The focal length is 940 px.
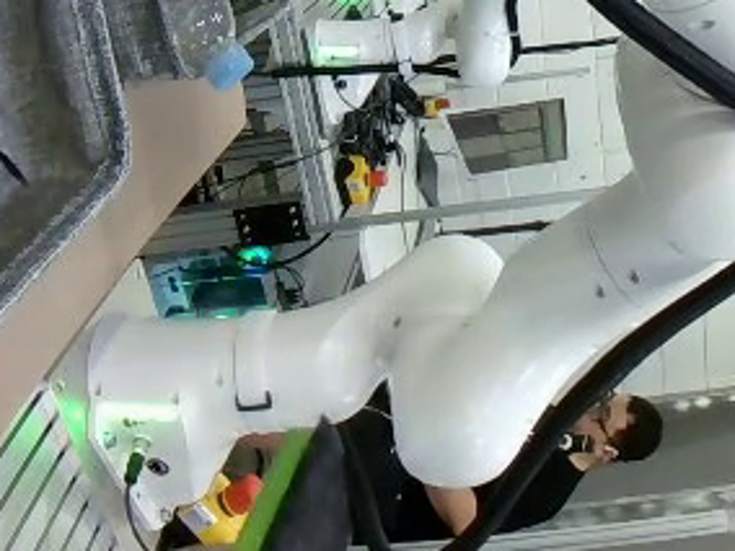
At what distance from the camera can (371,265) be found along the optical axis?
6.742 ft

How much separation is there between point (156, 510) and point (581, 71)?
8.967 feet

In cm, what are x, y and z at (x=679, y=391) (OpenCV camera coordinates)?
(138.4, 53.7, 403.5)

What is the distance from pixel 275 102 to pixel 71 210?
4.796ft

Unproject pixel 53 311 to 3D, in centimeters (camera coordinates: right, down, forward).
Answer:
(-19.7, 2.4, 56.6)

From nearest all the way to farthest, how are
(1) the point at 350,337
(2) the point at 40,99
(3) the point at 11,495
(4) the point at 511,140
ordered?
(2) the point at 40,99, (3) the point at 11,495, (1) the point at 350,337, (4) the point at 511,140

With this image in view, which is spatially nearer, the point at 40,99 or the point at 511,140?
the point at 40,99

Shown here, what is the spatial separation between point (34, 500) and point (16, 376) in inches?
11.37

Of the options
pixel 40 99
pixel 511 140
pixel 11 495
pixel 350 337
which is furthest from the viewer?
pixel 511 140

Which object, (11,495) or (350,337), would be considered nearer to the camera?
(11,495)

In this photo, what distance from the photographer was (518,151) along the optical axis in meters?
2.85

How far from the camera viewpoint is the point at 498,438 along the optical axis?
0.72 meters

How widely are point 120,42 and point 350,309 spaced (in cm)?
35.5

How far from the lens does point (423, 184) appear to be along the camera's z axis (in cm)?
276.3

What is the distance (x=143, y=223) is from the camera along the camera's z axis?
711 millimetres

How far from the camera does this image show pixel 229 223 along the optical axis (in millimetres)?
2023

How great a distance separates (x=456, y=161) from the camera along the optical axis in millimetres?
3070

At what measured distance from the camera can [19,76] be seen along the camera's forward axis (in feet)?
1.62

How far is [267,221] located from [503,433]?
1.34 m

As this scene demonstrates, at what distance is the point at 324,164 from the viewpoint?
6.366 feet

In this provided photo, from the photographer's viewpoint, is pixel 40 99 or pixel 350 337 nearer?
pixel 40 99

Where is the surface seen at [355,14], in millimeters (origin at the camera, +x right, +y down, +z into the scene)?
(-43, -676, 2389)

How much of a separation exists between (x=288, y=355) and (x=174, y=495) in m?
0.20
